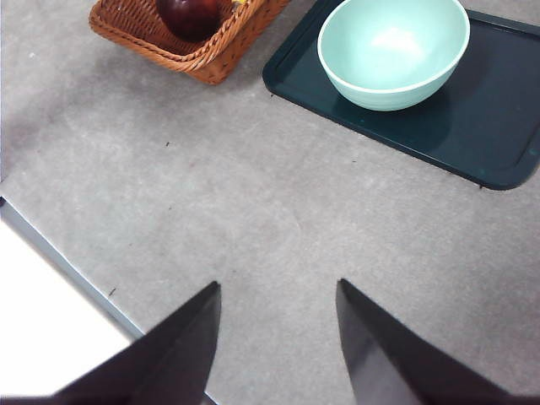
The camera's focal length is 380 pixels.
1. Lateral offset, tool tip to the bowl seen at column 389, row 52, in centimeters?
Right: 10.9 cm
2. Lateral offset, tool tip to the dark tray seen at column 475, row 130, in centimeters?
Right: 16.6 cm
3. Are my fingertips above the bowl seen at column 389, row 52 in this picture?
No
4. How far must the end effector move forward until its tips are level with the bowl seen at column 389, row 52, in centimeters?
29.6 cm
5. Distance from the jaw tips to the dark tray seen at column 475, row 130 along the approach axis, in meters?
0.217 m
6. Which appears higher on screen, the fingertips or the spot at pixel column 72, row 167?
The spot at pixel column 72, row 167
